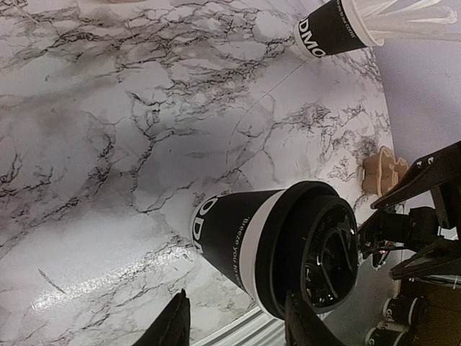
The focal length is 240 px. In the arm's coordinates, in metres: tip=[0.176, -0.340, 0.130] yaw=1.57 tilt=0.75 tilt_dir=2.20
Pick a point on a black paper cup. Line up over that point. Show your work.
Black paper cup: at (333, 30)
Going straight down, the gripper lands at: (149, 240)
Error right in the picture ≈ 0.196 m
Error up in the picture ≈ 0.231 m
Picture right, in the arm's axes = (cos(yaw), sin(yaw)) = (cos(1.57), sin(1.57)) = (0.001, 1.000)
Picture up, in the arm's axes = (-sin(yaw), cos(yaw)) = (-1.000, 0.001)
Move = error right × picture right + error up × picture up = 0.196 × (0.001, 1.000) + 0.231 × (-1.000, 0.001) = (-0.231, 0.196) m
Target = tip + move = (0.176, -0.340) + (-0.231, 0.196) = (-0.055, -0.144) m
Length of the move = √((-0.231)² + 0.196²) = 0.303 m
Lined up before moving (within 0.02 m)? 0.303 ≥ 0.02, so no
